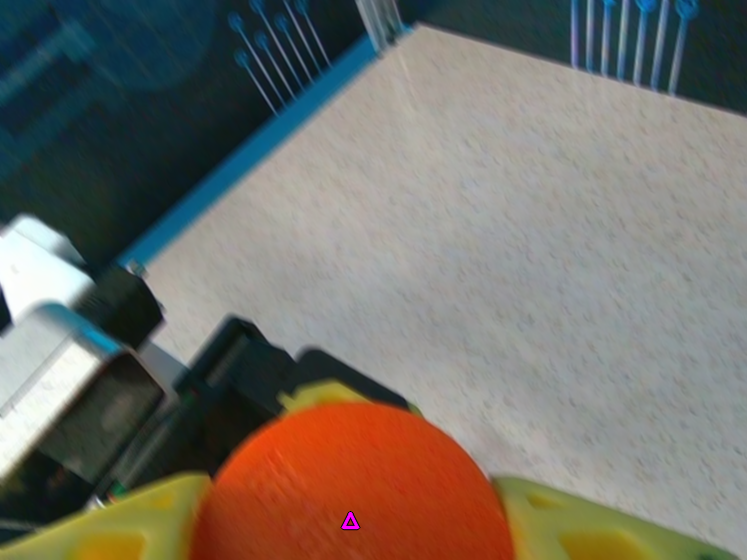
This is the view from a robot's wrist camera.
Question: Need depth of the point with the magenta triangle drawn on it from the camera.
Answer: Roughly 7.6 centimetres

